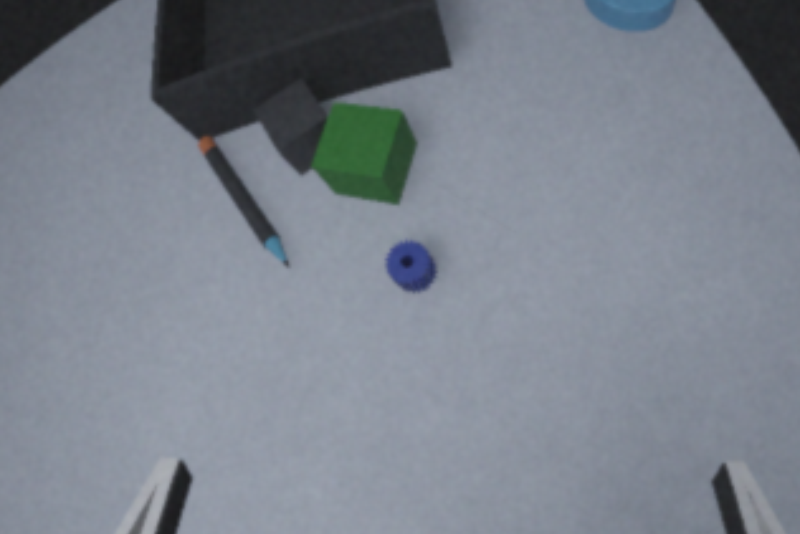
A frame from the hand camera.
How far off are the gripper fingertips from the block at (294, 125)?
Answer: 24.0 cm.
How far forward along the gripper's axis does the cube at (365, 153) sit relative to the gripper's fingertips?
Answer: 20.0 cm.
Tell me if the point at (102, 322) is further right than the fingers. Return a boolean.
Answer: False
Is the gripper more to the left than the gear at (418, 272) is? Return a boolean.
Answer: False
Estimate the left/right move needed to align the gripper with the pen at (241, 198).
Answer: Left: 11.6 cm.
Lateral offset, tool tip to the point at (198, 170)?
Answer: Left: 15.4 cm.
